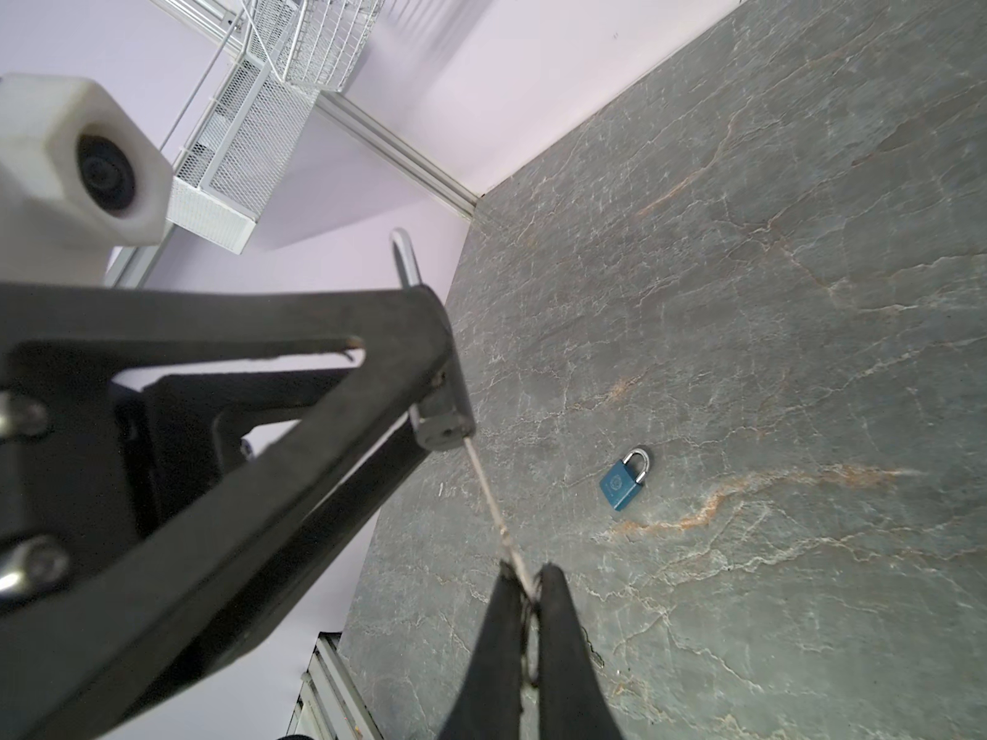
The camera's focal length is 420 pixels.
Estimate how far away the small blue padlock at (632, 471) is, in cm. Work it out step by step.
Real size ≈ 4.3 cm
Edge pixels: (606, 499), (648, 455)
Size in the image = √((648 − 606)² + (499 − 455)²) = 61 px
Distance from the camera = focal length × real size ÷ size in the image = 420 × 4.3 ÷ 61 = 29.6 cm
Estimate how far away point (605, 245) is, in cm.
42.5
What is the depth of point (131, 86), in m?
0.541
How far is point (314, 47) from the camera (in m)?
0.417
